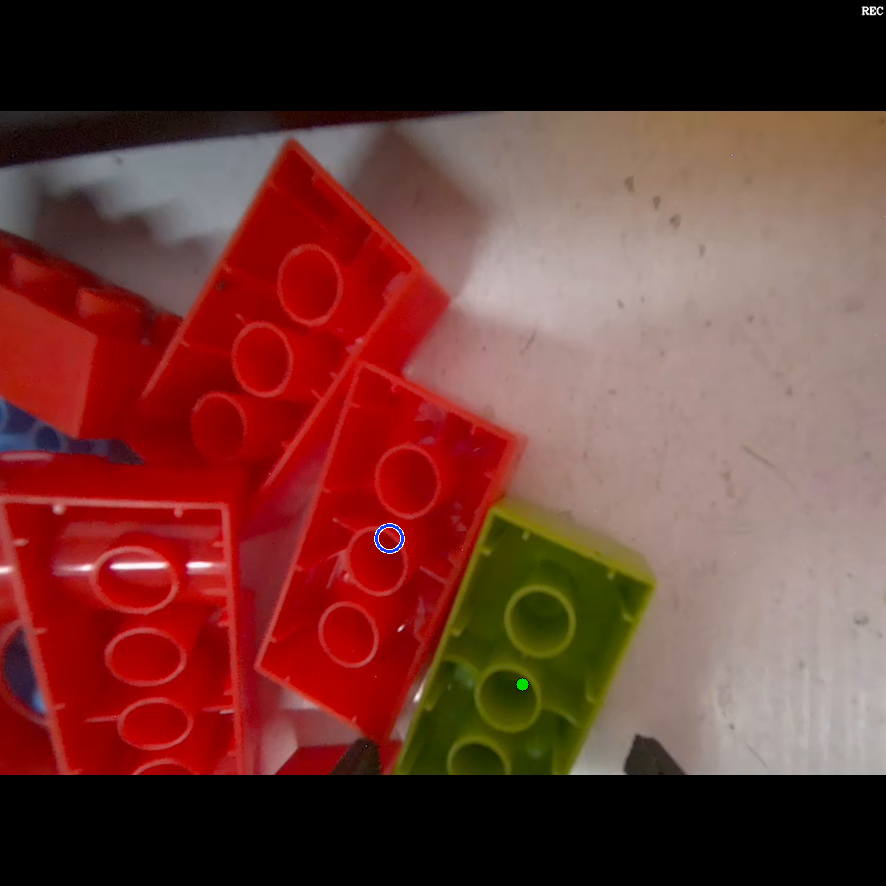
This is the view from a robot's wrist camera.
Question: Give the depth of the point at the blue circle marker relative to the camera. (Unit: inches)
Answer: The point at the blue circle marker sits about 3.7 inches away.

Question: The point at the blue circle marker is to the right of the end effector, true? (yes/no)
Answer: no

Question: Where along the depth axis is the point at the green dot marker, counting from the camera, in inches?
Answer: It's about 3.8 inches away.

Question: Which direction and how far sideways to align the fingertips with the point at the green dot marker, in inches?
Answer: 0.1 inches right.

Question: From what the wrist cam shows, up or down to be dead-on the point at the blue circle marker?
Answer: I'd say up.

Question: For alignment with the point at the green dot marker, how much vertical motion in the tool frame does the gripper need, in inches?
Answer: Jog 0.6 inches up.

